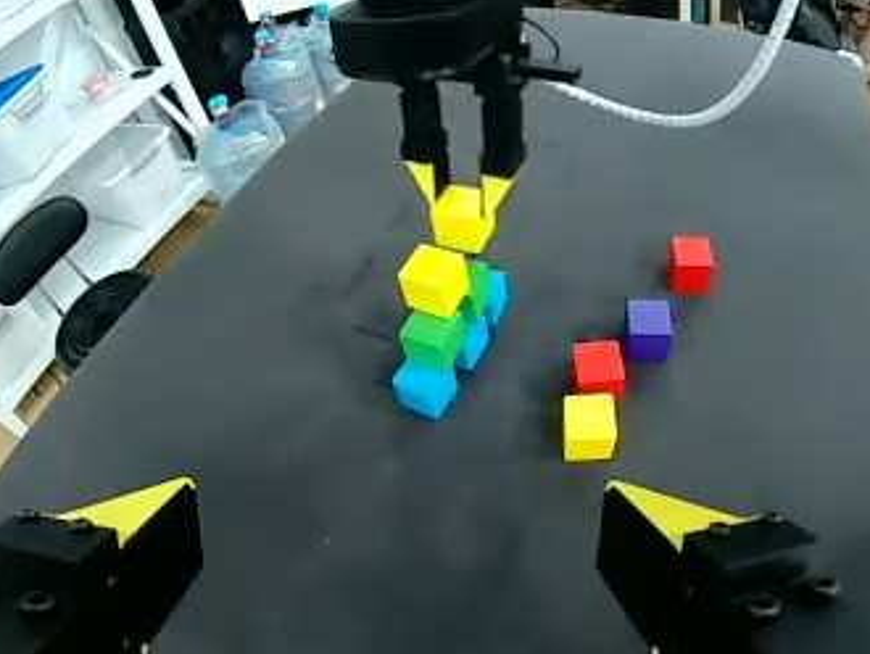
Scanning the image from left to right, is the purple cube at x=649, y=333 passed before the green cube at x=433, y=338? No.
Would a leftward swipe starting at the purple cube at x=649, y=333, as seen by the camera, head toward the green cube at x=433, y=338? Yes.
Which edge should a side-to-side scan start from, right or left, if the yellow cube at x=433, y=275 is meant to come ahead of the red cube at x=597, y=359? Left.
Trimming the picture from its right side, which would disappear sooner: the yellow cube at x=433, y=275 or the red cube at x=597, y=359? The red cube.
